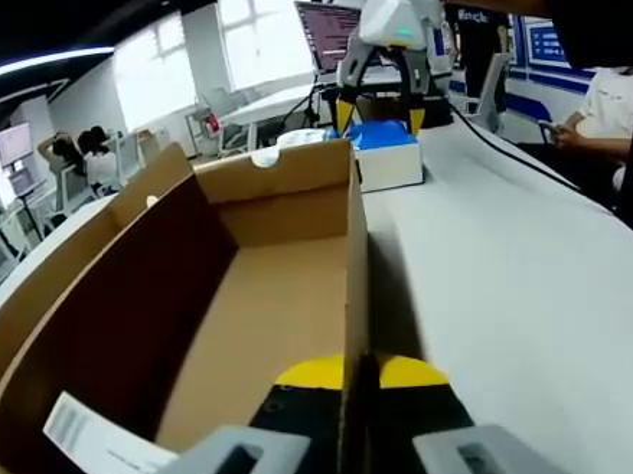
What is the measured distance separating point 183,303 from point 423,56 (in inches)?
14.31

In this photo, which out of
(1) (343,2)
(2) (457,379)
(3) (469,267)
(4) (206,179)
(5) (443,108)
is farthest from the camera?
(1) (343,2)

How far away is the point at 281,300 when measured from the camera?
0.232 meters

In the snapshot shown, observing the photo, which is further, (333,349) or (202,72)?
(202,72)

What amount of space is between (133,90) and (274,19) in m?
2.318

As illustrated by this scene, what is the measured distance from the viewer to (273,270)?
0.270m

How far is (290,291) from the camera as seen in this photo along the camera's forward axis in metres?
0.239

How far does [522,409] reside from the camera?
0.365 feet

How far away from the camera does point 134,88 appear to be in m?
3.568

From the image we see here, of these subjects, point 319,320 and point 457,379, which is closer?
point 457,379

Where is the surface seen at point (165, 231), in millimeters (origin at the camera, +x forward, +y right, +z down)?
(222, -121, -4)

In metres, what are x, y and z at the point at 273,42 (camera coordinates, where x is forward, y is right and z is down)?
(3.269, -0.613, -2.434)

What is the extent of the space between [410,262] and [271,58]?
3920 mm

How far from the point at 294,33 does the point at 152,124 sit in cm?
241.2

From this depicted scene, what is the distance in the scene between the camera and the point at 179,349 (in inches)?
7.90

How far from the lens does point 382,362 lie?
9.8 centimetres

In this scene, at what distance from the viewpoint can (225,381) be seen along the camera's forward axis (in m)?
0.173

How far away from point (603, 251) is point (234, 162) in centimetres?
34.3

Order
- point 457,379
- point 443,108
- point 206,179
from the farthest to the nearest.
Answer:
point 443,108 > point 206,179 > point 457,379

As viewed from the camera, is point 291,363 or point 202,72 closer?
point 291,363

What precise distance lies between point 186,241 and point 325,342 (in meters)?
0.145

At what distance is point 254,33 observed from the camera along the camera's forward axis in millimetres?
3224

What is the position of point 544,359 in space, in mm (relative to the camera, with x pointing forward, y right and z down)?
(129, 129, 73)
